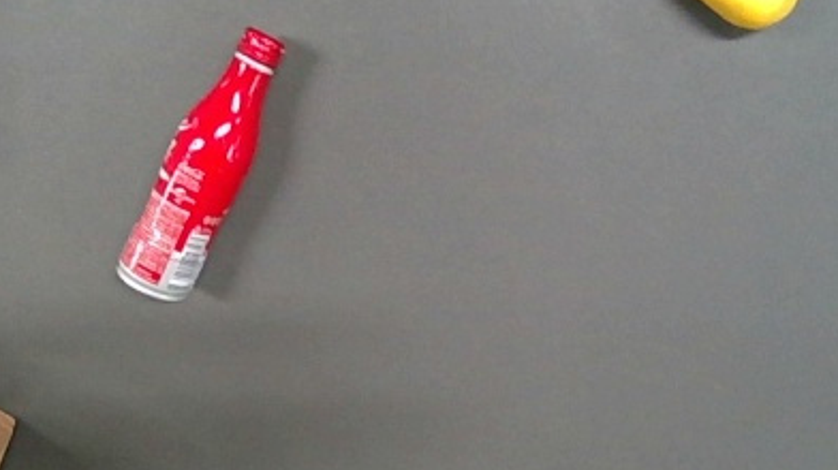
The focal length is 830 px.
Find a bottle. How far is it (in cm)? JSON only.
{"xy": [208, 161], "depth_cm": 52.2}
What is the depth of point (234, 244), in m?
0.582
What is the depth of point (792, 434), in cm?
58.1
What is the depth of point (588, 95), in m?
0.542
